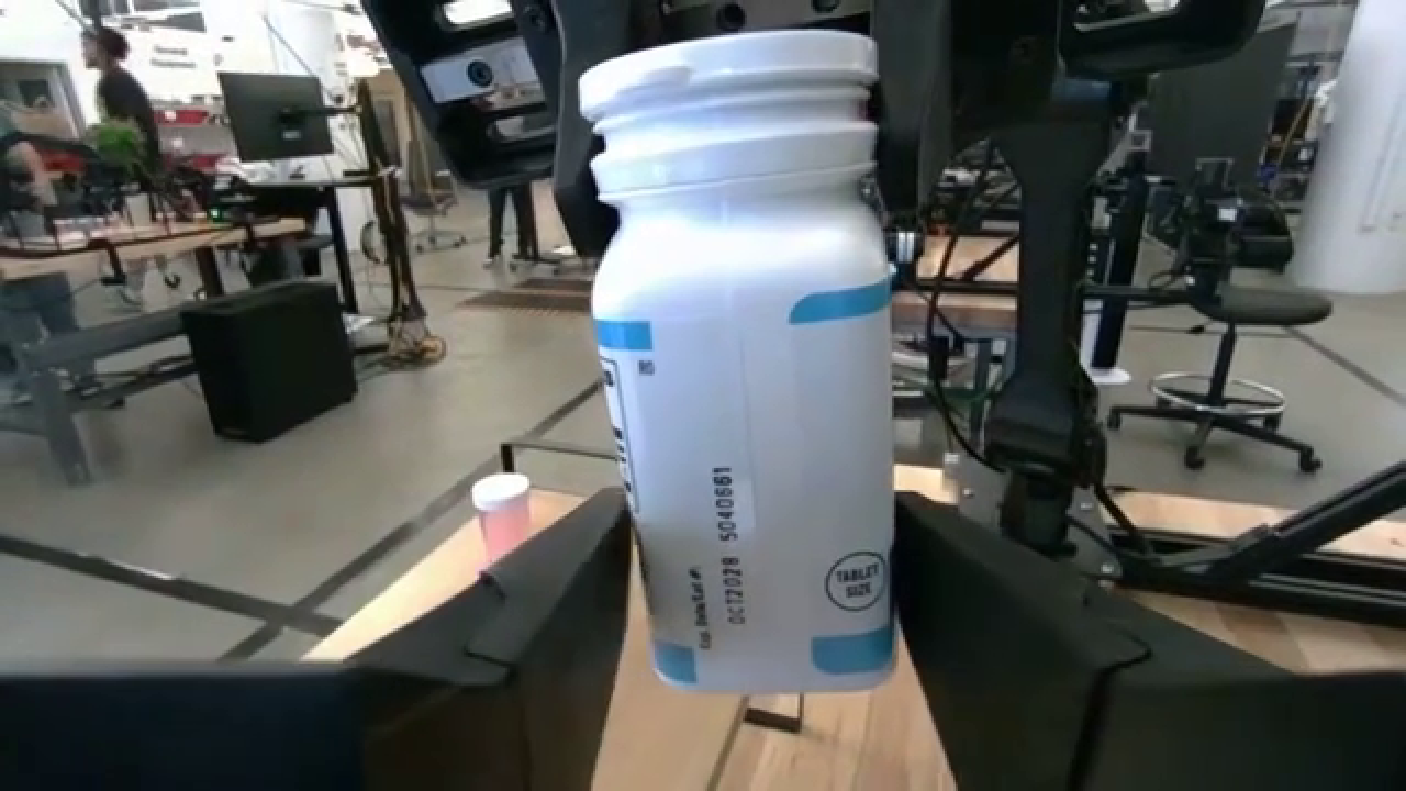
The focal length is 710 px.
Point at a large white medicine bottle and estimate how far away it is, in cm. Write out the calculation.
Position in the image: (750, 350)
Edge pixels: (602, 373), (889, 356)
Apparent size = √((889 − 602)² + (373 − 356)²) = 288 px
Real size ≈ 3.6 cm
Distance from the camera = focal length × real size / apparent size = 710 × 3.6 / 288 = 8.9 cm
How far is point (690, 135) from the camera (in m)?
0.081
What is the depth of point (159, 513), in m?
2.463
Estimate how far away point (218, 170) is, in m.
3.436
